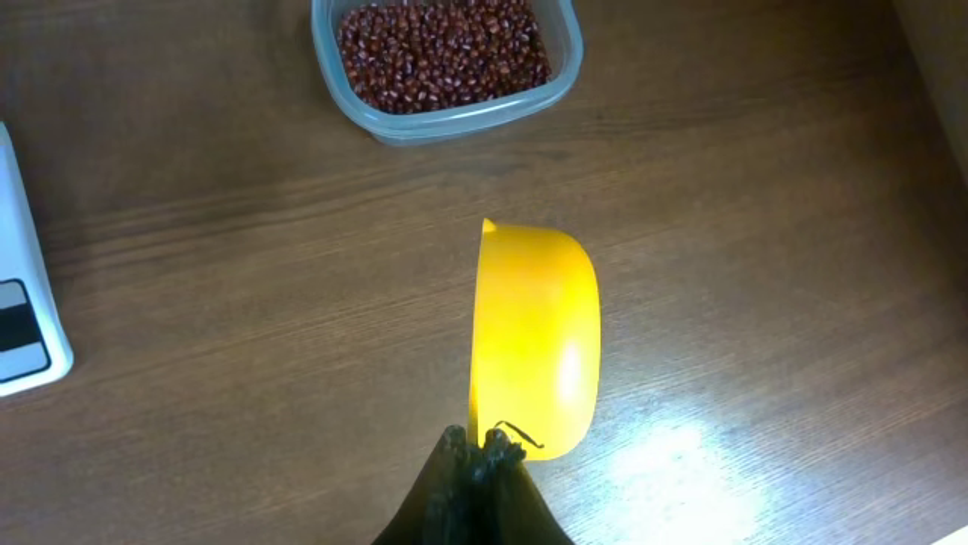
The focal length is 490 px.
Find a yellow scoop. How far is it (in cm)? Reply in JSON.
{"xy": [536, 358], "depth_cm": 9.5}
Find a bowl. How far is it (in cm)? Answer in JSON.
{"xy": [425, 127], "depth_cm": 29.2}
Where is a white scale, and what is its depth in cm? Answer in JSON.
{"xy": [35, 347], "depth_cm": 28.2}
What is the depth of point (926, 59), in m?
0.459
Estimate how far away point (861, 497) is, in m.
0.383
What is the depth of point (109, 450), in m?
0.296
